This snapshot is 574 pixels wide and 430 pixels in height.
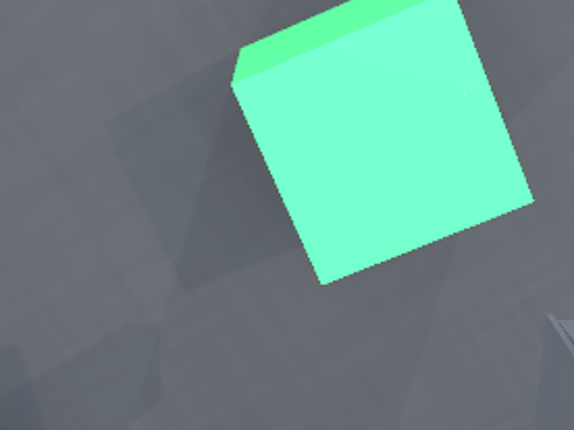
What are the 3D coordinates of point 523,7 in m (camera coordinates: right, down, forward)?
(0.055, -0.048, 0.232)

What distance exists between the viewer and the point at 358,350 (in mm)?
260

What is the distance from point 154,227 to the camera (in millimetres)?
249

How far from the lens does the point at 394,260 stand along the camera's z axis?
9.93 inches

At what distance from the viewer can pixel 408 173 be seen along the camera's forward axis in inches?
7.78

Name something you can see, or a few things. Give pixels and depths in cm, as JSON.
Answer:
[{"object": "cube", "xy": [379, 125], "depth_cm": 19.5}]

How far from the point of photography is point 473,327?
0.847ft

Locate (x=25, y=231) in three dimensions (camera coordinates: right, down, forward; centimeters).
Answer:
(-6.6, 0.4, 24.9)

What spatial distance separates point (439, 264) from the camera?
0.829ft

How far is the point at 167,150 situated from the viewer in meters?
0.243

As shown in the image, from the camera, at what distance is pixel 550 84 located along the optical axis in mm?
238
